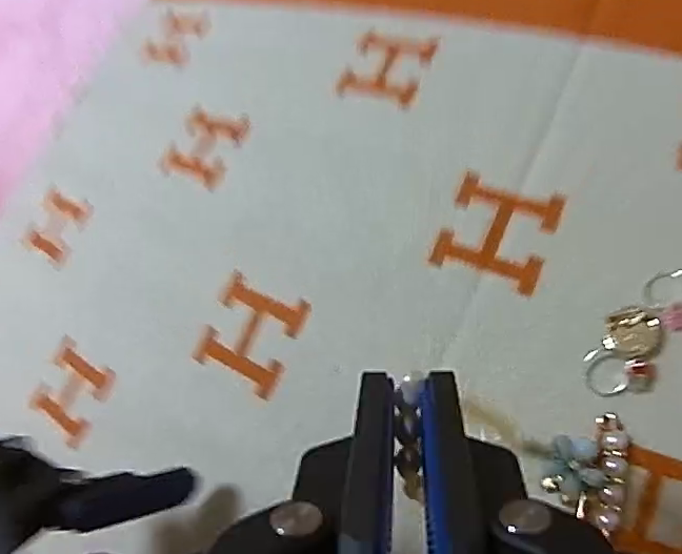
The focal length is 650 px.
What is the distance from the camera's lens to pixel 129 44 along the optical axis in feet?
1.411

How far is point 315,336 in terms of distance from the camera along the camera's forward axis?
0.867ft

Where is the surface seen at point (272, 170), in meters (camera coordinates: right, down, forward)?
(-0.034, -0.052, 0.315)

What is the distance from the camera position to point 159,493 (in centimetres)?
22.6

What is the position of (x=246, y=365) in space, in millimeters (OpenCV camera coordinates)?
(-40, 38, 271)

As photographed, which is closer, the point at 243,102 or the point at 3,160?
the point at 243,102

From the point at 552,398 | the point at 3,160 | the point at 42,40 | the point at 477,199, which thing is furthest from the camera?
the point at 42,40

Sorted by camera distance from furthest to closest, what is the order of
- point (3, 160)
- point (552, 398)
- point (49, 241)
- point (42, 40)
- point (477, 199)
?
point (42, 40) → point (3, 160) → point (49, 241) → point (477, 199) → point (552, 398)

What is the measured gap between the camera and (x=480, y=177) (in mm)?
264

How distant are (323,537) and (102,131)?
14.63 inches

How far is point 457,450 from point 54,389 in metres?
0.278

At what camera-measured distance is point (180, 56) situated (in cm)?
39.4

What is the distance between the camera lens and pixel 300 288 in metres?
0.277

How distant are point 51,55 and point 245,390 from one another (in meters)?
0.687

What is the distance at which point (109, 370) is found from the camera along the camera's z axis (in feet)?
0.995

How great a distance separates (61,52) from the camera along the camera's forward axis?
0.747 meters

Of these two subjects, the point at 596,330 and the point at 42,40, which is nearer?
the point at 596,330

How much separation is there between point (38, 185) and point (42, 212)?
29 mm

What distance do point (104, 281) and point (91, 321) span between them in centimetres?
2.3

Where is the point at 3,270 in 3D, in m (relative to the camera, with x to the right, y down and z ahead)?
(-0.220, 0.000, 0.378)

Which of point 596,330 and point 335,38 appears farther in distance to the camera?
point 335,38

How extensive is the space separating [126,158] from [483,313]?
24.1 centimetres

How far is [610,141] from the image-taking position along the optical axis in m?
0.245
